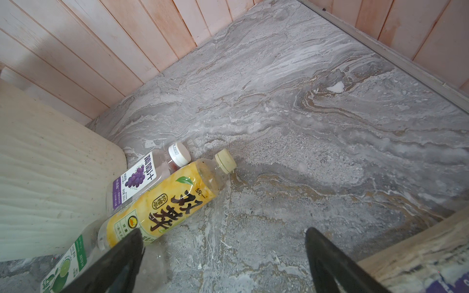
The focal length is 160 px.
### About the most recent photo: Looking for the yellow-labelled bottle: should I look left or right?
left

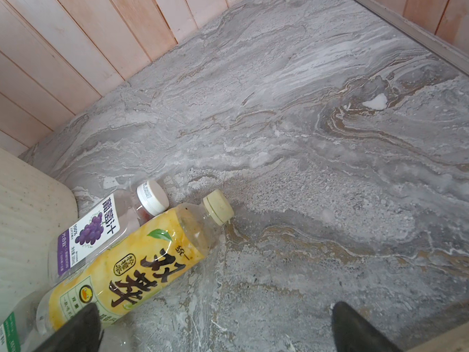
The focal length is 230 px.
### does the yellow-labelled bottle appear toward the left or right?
left

